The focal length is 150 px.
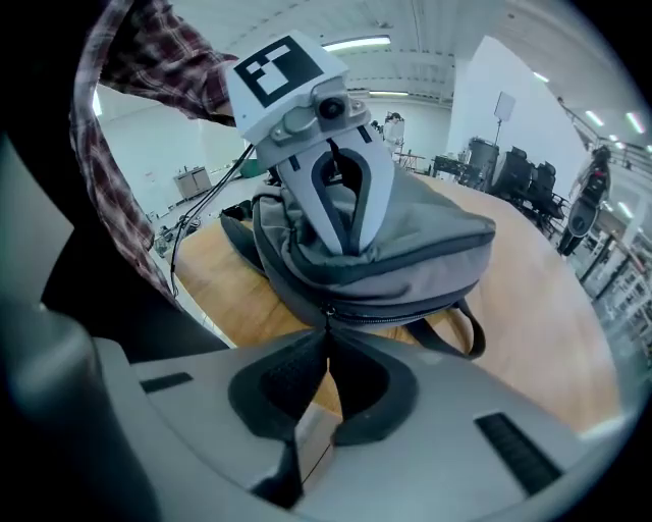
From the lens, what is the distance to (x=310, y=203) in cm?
13.6

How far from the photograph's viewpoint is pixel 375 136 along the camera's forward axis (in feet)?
0.393

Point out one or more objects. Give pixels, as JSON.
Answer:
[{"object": "zip", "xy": [392, 317]}]

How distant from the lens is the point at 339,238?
0.141 m

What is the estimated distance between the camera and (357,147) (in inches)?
4.80

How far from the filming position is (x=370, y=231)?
0.132 m

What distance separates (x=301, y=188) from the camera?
0.435 feet
